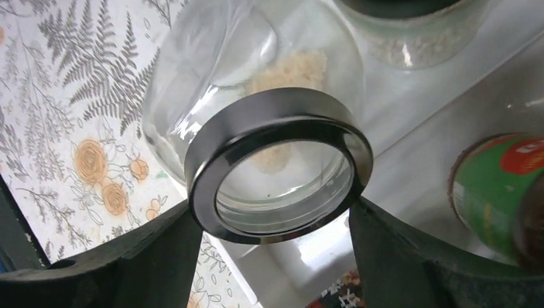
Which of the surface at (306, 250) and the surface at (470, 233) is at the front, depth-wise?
surface at (470, 233)
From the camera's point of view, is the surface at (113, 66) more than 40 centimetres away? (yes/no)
No.
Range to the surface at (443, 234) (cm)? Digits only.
18.1
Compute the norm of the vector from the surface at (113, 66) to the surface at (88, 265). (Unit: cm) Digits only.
24.0
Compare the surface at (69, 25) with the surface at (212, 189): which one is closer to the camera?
surface at (212, 189)
